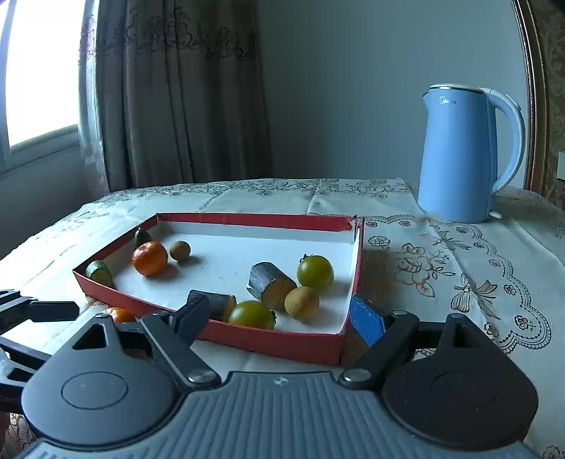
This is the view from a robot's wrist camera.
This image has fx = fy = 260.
distance camera the embroidered white tablecloth at [458, 275]
Measure in cm. Roughly is fine. Don't guess: give "unknown" if it isn't shown.

24 cm.

At which pixel can you see a blue electric kettle, and how far away, in cm? Don't guess: give "unknown" if it isn't shown.

[462, 155], 34 cm

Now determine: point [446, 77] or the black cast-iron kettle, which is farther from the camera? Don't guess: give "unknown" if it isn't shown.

unknown

Could you tell me how far apart point [323, 134] and the tan round fruit at [302, 304] really are, in cm? Roughly is fine. Don't guess: give "unknown" if it isn't shown.

113 cm.

